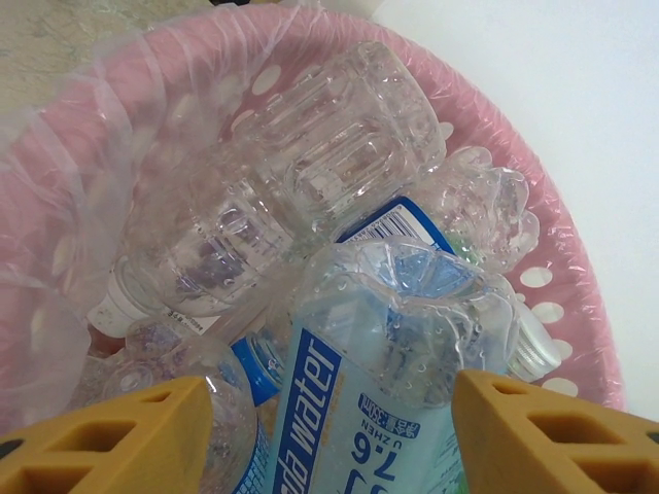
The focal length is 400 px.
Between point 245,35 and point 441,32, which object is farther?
point 441,32

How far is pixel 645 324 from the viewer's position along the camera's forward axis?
0.53 m

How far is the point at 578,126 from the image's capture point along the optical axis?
387mm

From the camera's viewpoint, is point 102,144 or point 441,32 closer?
point 102,144

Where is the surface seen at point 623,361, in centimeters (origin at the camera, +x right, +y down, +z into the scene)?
(45.4, 17.9, 60.4)

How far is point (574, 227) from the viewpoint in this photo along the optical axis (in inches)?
8.96

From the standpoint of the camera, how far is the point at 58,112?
0.303 ft

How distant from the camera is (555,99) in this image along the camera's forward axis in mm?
379

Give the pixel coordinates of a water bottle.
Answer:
(396, 328)

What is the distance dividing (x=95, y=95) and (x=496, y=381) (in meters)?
0.11

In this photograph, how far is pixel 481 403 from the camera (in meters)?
0.08

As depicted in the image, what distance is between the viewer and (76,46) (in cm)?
35.3

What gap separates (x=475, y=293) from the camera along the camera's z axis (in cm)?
11.1

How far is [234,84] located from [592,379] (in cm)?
22.4

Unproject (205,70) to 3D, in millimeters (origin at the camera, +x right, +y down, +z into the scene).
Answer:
(-36, -52, 118)

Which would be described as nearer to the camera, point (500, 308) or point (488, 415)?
point (488, 415)

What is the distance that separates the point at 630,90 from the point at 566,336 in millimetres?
260

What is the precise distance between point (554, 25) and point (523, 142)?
19.4 cm
